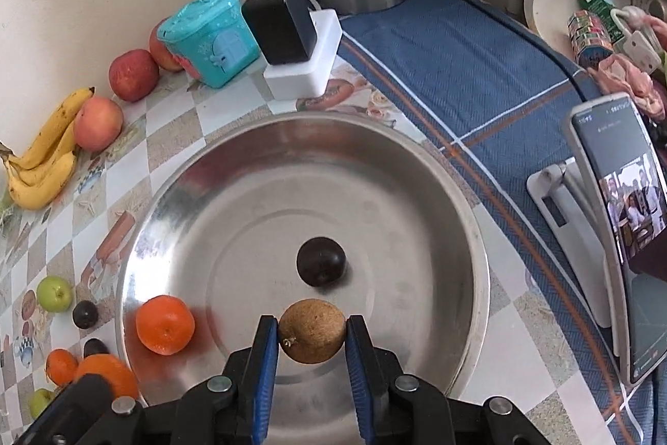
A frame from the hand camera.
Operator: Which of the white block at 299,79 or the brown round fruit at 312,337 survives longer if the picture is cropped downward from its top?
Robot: The brown round fruit
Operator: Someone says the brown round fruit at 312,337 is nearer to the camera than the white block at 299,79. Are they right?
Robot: Yes
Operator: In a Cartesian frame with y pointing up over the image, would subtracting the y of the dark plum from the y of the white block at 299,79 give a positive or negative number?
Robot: Positive
